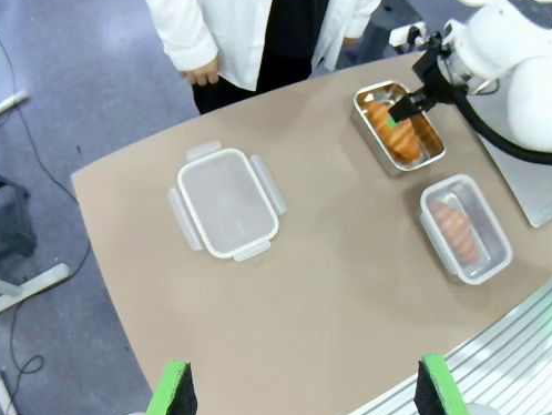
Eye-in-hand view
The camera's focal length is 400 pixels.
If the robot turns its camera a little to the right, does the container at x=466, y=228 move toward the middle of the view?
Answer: yes
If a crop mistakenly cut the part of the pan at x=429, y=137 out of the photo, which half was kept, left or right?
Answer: left
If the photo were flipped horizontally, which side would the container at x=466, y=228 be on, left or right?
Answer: left
